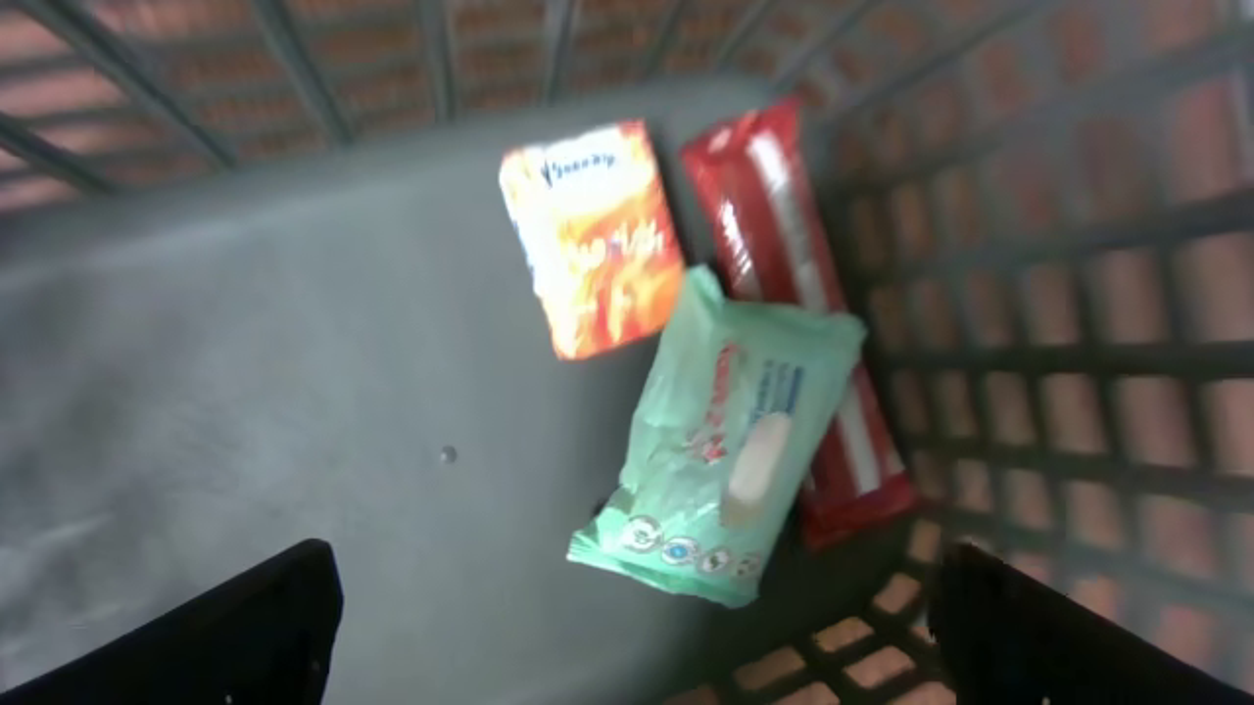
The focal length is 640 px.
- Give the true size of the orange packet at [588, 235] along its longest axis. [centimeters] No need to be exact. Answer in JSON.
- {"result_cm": 7}
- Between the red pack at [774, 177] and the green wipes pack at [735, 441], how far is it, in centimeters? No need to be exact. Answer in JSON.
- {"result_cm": 11}
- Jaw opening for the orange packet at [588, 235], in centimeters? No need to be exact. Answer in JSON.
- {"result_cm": 5}
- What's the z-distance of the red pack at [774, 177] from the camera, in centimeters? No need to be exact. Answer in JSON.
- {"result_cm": 25}
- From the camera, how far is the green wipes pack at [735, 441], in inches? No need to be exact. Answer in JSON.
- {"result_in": 9}
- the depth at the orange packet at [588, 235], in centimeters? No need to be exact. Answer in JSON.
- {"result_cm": 22}
